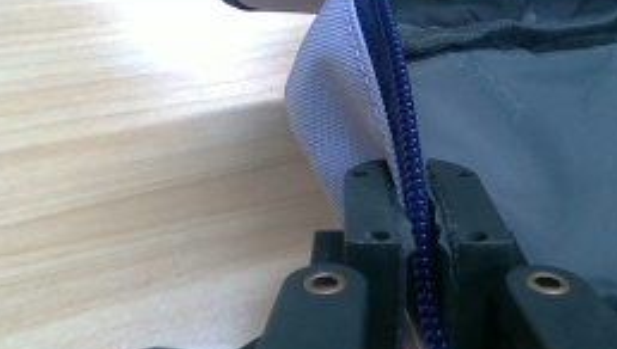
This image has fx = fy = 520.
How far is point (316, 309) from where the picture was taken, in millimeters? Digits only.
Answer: 68
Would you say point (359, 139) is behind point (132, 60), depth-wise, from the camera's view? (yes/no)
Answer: No.
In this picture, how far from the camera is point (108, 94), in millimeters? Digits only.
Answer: 251
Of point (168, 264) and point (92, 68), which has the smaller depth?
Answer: point (168, 264)
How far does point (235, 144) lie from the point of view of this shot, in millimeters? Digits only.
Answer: 242
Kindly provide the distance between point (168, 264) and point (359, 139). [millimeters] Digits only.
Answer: 119
